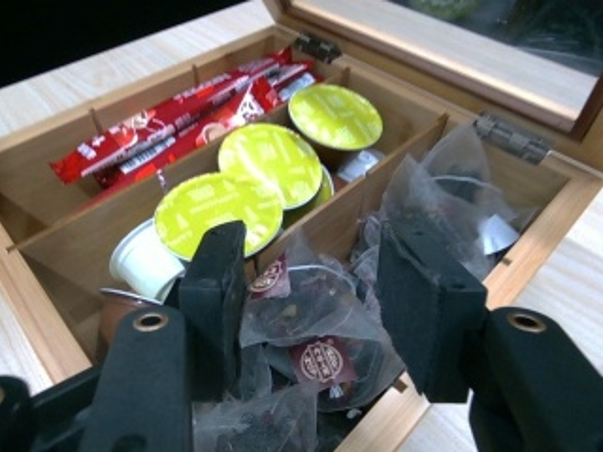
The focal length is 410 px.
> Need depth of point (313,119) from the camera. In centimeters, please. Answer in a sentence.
Point (313,119) is at a depth of 21.7 cm.
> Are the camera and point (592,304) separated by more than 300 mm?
Nope.
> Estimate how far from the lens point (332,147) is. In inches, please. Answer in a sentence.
Point (332,147) appears at a camera distance of 8.3 in.
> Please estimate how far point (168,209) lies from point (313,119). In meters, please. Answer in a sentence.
The distance from point (168,209) to point (313,119) is 0.094 m.
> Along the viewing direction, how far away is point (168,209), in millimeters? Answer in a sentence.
From where the picture was taken, point (168,209) is about 167 mm away.
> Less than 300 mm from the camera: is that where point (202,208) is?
Yep.
